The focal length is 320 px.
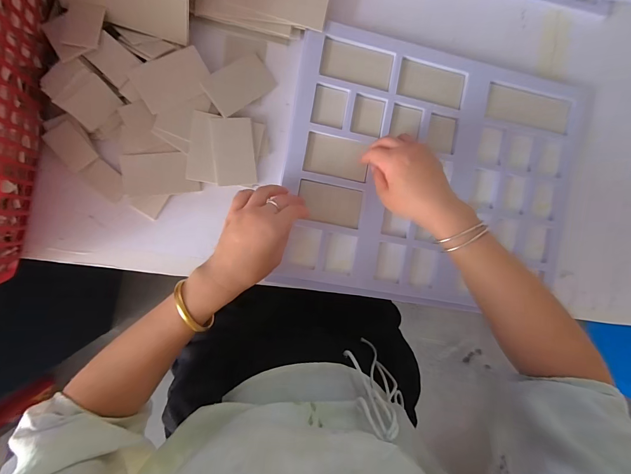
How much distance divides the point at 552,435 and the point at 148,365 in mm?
378

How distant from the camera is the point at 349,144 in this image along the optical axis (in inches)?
17.22

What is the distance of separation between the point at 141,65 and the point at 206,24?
10.4 cm

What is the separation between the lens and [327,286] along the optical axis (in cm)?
44.7

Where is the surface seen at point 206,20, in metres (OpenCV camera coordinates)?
(-0.141, -0.280, 0.417)

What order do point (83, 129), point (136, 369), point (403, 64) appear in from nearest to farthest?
1. point (136, 369)
2. point (83, 129)
3. point (403, 64)

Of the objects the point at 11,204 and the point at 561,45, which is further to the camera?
the point at 561,45

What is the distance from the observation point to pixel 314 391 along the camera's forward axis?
0.39 meters

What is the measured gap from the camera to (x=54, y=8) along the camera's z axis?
377mm

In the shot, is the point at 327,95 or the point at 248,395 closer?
the point at 248,395

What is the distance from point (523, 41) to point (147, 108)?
553 mm

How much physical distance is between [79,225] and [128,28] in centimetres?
25.2

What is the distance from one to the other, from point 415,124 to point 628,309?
1.506ft

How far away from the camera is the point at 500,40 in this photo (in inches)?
19.60

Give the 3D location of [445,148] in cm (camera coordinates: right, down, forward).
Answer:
(18.7, -12.7, 46.5)

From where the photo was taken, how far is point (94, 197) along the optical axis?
0.42m

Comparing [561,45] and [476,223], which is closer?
[476,223]

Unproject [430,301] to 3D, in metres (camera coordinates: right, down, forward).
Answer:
(0.163, 0.091, 0.458)

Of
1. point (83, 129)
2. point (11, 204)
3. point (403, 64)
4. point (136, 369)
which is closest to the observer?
point (136, 369)

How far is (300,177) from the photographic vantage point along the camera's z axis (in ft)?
1.44

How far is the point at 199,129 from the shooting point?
41.4 cm

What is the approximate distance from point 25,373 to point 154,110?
26.81 inches

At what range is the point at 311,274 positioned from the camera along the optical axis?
444 mm
